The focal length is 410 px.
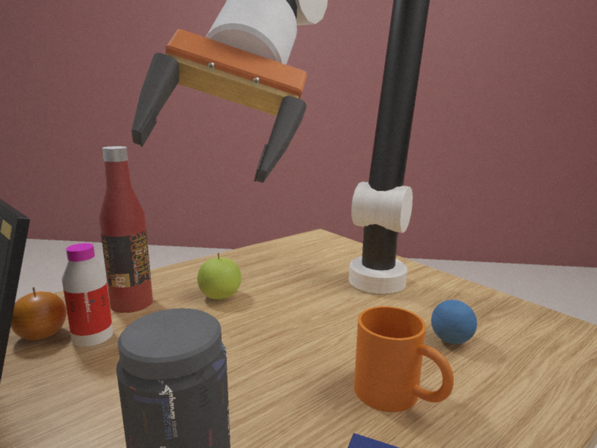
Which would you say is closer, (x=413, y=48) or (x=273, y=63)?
(x=273, y=63)

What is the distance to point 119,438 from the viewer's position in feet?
1.226

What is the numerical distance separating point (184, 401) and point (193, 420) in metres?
0.016

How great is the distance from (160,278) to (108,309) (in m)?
0.186

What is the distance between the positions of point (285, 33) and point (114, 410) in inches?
15.11

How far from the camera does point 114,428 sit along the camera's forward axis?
38.5cm

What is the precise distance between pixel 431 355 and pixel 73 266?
411 mm

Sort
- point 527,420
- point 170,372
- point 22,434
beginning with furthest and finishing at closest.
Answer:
point 527,420 > point 22,434 > point 170,372

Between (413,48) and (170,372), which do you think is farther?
(413,48)

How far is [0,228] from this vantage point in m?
0.325

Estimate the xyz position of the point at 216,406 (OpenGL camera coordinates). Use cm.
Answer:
(-5.1, -11.4, -25.9)

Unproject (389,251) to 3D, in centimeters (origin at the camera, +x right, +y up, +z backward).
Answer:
(14.5, -4.3, -65.8)

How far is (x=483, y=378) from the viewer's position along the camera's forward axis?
18.15 inches

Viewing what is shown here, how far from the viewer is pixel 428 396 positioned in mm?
397

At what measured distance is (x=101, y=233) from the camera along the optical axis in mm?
569

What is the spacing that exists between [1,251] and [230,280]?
32.8 cm

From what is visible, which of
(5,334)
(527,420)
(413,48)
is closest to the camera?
(5,334)

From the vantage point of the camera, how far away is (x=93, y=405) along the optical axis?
414mm

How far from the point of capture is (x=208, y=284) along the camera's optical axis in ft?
1.992

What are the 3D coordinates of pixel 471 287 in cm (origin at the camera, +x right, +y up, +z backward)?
(28.8, -10.5, -69.2)

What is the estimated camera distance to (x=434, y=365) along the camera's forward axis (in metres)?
0.484

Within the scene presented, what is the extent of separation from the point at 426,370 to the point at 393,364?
0.338 feet

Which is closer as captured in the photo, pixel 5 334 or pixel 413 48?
pixel 5 334
